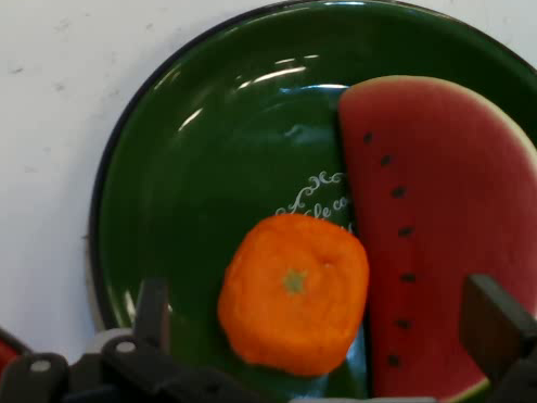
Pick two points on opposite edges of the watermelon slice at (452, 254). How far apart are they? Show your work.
Real size: about 13.3 cm
Edge pixels: (430, 78), (470, 393)
Size in the image = sqrt((470 - 430)^2 + (393 - 78)^2) = 318 px
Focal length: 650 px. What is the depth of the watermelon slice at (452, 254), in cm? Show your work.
Distance from the camera = focal length * real size / size in the image = 650 * 13.3 / 318 = 27.2 cm
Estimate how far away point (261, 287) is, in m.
0.251
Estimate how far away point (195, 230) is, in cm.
30.5
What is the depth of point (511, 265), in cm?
24.8
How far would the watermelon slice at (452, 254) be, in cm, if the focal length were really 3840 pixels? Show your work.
Distance from the camera = focal length * real size / size in the image = 3840 * 13.3 / 318 = 160.6 cm
